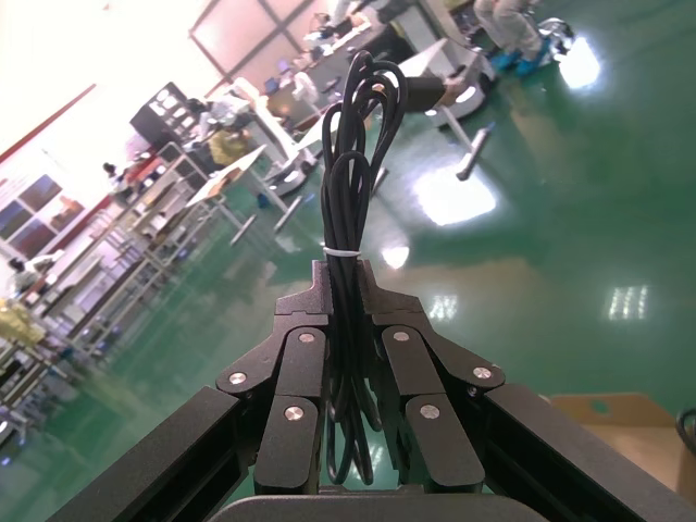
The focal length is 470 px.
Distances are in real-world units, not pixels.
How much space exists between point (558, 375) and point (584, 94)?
1.89 m

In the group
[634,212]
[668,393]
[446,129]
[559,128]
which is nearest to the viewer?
[668,393]

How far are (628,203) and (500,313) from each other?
0.66 m

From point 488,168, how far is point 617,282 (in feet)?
4.33

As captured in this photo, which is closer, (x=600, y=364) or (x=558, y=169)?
(x=600, y=364)

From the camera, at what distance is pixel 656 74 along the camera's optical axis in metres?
2.48

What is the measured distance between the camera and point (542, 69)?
337.2 centimetres

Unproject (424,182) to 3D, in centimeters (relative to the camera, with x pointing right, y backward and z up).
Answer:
(51.7, -331.0, 54.1)

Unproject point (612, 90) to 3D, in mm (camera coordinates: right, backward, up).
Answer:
(1397, -2622, 903)

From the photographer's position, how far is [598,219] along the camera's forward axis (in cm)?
199.9

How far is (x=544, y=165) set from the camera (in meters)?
2.51

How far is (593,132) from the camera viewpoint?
96.88 inches

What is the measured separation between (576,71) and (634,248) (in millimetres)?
1740

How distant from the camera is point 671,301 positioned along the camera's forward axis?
1.53m

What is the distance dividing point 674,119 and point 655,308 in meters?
1.07

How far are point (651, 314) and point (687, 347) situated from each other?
162 mm

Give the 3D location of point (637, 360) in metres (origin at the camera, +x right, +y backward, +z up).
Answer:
(0.853, -1.458, -0.295)

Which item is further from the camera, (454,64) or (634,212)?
(454,64)

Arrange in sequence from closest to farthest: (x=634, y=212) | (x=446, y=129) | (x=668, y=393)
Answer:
(x=668, y=393) < (x=634, y=212) < (x=446, y=129)

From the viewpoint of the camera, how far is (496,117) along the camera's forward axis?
327.8cm

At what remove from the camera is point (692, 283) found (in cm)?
153.2

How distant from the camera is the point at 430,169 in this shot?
341.2cm

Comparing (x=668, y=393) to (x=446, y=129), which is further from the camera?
(x=446, y=129)
